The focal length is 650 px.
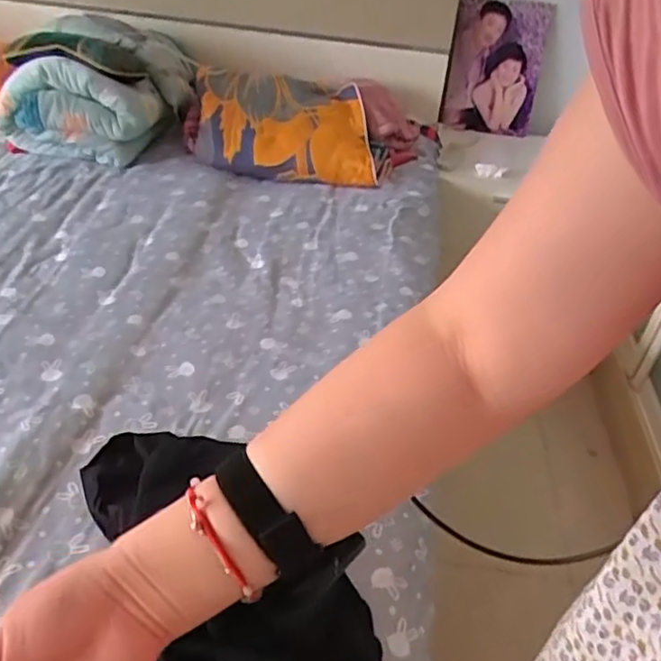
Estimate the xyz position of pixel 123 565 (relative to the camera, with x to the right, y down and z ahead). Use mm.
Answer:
(-108, 123, 337)

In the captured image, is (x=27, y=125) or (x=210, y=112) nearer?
(x=27, y=125)

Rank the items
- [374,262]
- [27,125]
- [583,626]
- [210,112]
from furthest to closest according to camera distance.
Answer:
[210,112] > [27,125] > [374,262] > [583,626]

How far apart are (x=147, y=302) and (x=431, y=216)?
2.382 ft

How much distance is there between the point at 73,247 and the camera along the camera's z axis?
1.283 m

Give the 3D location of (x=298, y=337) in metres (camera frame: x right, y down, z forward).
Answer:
(-0.056, 0.013, 1.140)

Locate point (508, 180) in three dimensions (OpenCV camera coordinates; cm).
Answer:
(50.4, -42.5, 183.5)

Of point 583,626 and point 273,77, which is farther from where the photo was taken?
point 273,77

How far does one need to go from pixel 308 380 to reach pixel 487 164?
3.544ft

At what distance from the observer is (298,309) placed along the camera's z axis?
3.997ft

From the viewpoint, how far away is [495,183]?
1811mm

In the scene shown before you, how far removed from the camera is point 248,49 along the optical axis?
78.43 inches

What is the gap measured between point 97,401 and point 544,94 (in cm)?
171.9

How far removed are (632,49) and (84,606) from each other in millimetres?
348

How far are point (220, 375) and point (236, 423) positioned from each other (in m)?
0.117

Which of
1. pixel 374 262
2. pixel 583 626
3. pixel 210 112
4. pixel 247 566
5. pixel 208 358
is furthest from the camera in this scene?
pixel 210 112

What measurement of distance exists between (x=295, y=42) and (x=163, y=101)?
53.2 cm

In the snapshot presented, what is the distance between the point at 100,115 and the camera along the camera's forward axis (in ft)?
4.972

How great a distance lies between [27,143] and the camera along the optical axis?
1.570 m

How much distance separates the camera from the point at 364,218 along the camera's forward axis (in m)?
1.528

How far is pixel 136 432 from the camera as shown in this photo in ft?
3.012

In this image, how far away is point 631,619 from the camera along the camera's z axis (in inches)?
19.18

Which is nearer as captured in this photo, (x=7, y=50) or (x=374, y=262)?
(x=374, y=262)
